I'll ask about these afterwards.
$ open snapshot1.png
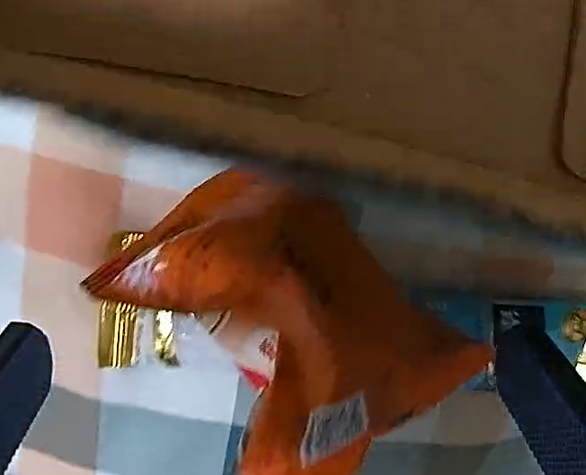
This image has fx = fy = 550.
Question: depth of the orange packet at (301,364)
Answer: The camera is 0.115 m from the orange packet at (301,364).

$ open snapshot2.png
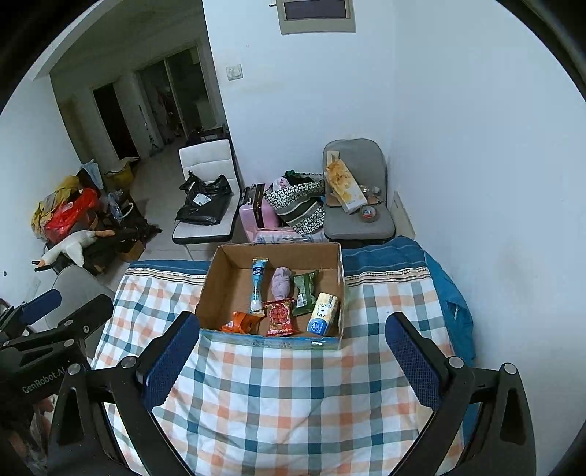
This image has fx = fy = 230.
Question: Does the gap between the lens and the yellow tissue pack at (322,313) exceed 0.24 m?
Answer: Yes

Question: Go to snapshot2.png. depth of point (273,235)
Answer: Looks like 1.332 m.

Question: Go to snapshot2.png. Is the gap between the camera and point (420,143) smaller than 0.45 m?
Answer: No

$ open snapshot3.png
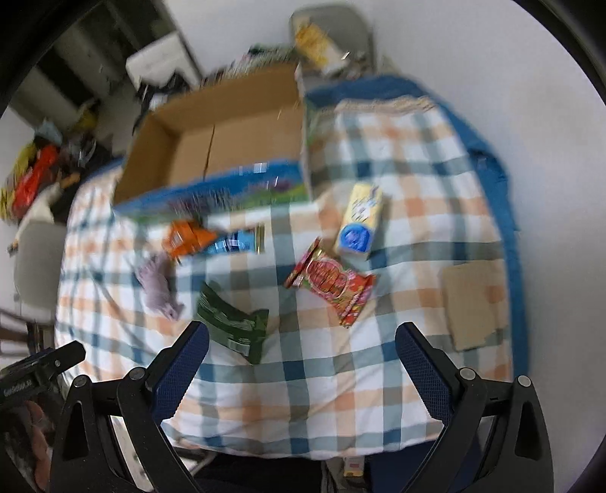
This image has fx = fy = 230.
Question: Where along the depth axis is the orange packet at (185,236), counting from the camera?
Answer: Roughly 0.368 m.

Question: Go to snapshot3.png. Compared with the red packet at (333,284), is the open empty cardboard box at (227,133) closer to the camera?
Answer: No

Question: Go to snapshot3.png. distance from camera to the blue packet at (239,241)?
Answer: Somewhere near 0.382 m.

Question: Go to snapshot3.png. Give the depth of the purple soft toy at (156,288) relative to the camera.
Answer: About 0.353 m.

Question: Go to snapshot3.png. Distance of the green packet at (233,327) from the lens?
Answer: It's 0.340 m away.

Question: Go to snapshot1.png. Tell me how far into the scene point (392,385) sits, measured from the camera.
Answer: 0.120 m.

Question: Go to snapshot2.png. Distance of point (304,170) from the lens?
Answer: I'd estimate 1.403 m.

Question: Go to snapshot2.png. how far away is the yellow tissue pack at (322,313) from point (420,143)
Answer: It's about 0.791 m.

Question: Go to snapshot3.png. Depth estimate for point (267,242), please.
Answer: Estimated at 0.385 m.

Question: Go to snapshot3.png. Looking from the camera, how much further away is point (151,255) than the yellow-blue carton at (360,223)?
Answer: About 0.081 m.

